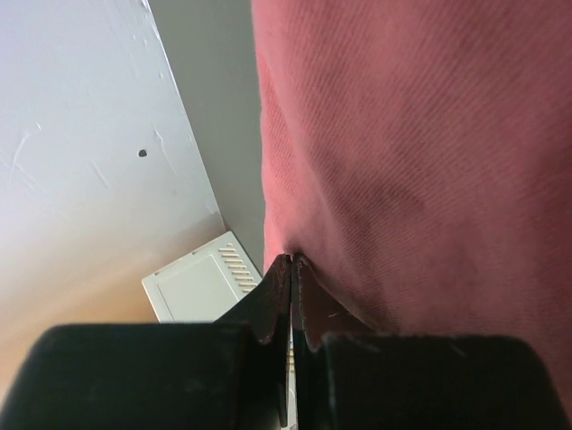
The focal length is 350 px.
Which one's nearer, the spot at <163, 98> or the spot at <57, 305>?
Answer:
the spot at <163, 98>
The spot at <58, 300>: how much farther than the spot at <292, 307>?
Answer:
206mm
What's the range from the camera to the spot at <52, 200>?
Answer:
222mm
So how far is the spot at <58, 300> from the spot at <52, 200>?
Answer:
120mm
